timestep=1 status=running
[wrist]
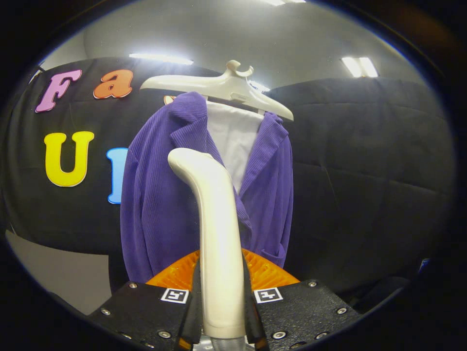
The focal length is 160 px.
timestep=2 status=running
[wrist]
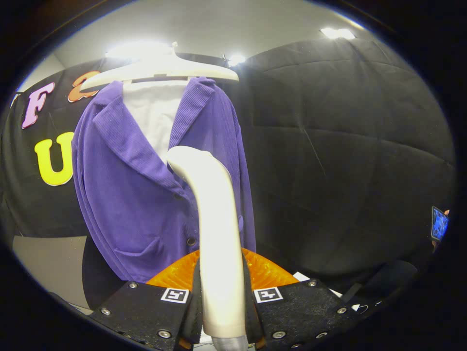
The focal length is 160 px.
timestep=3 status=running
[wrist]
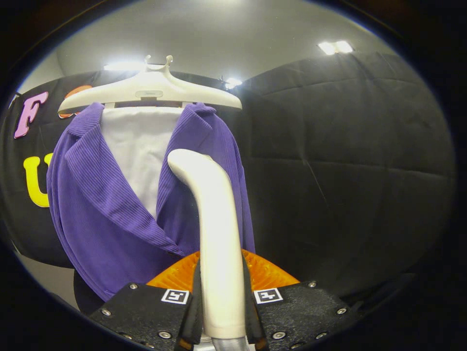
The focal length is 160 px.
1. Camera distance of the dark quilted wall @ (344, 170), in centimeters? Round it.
44 cm
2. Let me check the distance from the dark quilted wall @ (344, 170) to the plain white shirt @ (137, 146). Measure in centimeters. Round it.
58 cm
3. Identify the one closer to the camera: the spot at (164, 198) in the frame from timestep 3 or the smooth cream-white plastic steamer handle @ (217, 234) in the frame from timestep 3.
the smooth cream-white plastic steamer handle @ (217, 234) in the frame from timestep 3
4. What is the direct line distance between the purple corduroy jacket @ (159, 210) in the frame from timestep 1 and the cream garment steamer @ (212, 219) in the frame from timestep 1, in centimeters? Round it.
15 cm
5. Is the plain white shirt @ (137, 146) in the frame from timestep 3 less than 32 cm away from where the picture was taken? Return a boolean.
true
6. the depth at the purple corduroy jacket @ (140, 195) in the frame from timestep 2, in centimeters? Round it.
26 cm
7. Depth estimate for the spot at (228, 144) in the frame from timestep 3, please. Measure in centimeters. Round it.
26 cm
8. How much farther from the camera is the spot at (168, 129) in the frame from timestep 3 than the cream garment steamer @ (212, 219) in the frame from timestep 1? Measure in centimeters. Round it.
11 cm
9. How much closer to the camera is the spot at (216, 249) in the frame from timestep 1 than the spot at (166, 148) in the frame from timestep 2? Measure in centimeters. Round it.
17 cm
